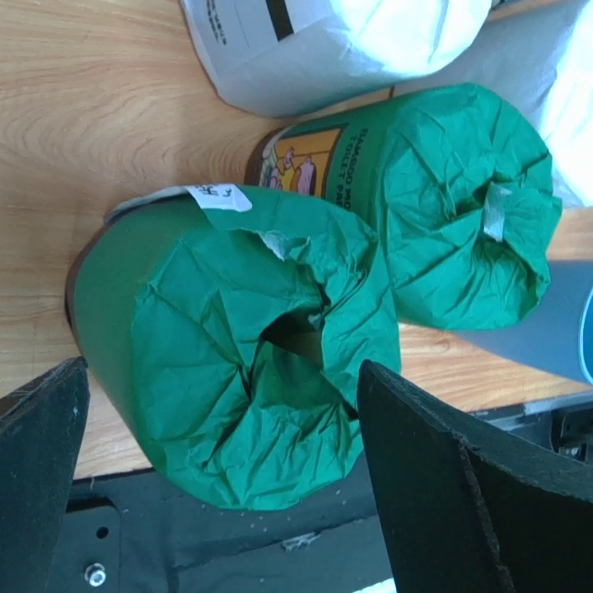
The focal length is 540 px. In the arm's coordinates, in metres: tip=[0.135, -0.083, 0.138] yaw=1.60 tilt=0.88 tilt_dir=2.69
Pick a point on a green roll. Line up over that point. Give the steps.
Green roll: pixel (230, 303)
Going straight down, the gripper lands at: (184, 352)
Offset right in the picture ≈ 0.012 m
Offset up in the picture ≈ 0.016 m
Picture right, in the arm's axes = (cos(yaw), sin(yaw)) = (cos(1.60), sin(1.60)) = (-0.029, 1.000)
Picture up, in the arm's axes = (-sin(yaw), cos(yaw)) = (-1.000, -0.029)
Move = offset right × picture right + offset up × picture up = 0.012 × (-0.029, 1.000) + 0.016 × (-1.000, -0.029) = (-0.016, 0.012) m
Target = tip + move = (0.135, -0.083) + (-0.016, 0.012) = (0.119, -0.071) m
Distance to move = √((-0.016)² + 0.012²) = 0.02000 m
Already lined up (within 0.02 m)? 0.02000 ≥ 0.02, so no
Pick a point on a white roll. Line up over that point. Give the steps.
White roll: pixel (296, 54)
Going straight down, the gripper lands at: (184, 352)
Offset right in the picture ≈ 0.064 m
Offset up in the picture ≈ 0.110 m
Picture right, in the arm's axes = (cos(yaw), sin(yaw)) = (cos(1.60), sin(1.60)) = (-0.029, 1.000)
Picture up, in the arm's axes = (-sin(yaw), cos(yaw)) = (-1.000, -0.029)
Move = offset right × picture right + offset up × picture up = 0.064 × (-0.029, 1.000) + 0.110 × (-1.000, -0.029) = (-0.112, 0.061) m
Target = tip + move = (0.135, -0.083) + (-0.112, 0.061) = (0.023, -0.022) m
Distance to move = √((-0.112)² + 0.061²) = 0.128 m
Already lined up (within 0.02 m)? 0.128 ≥ 0.02, so no
